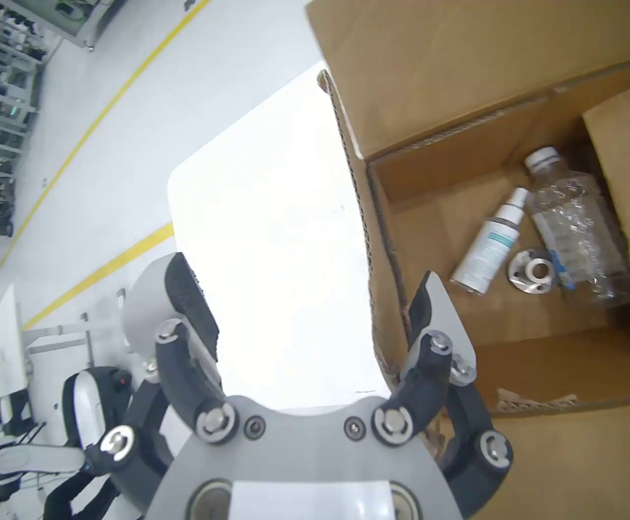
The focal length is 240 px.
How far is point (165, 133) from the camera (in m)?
1.584
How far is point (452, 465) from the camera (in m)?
0.064
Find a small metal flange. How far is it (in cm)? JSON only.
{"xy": [533, 271], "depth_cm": 27.7}
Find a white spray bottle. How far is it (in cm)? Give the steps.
Location: (488, 246)
Edge pixels: (466, 288), (526, 189)
Span in the image = √((526 − 466)² + (288 − 189)²) = 116 px
True span ≈ 13.7 cm
Depth = focal length × true span / span in the image = 240 × 13.7 / 116 = 28.3 cm
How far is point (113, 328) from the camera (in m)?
1.773
